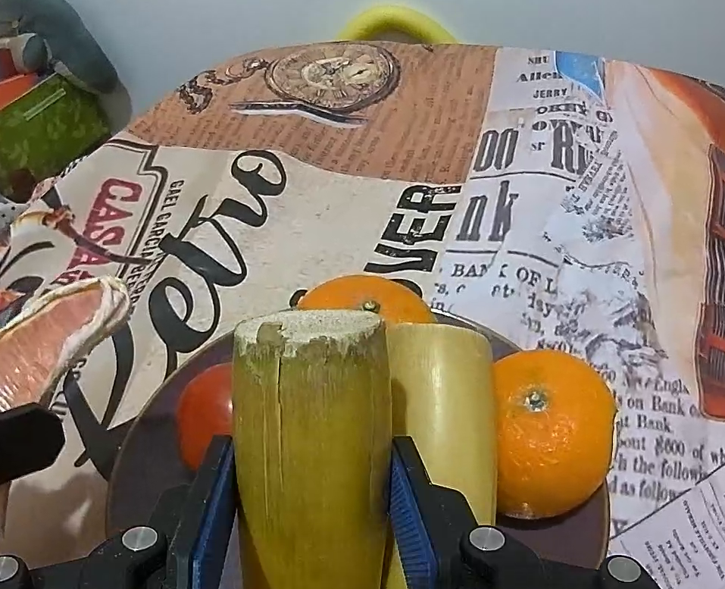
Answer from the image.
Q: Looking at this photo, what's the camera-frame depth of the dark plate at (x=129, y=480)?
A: 0.159 m
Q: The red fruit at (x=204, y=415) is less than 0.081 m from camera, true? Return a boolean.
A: false
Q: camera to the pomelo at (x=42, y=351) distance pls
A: 0.107 m
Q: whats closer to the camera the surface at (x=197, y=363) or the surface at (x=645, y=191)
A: the surface at (x=197, y=363)
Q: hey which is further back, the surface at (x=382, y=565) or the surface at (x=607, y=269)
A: the surface at (x=607, y=269)
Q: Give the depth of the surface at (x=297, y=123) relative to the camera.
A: 0.376 m
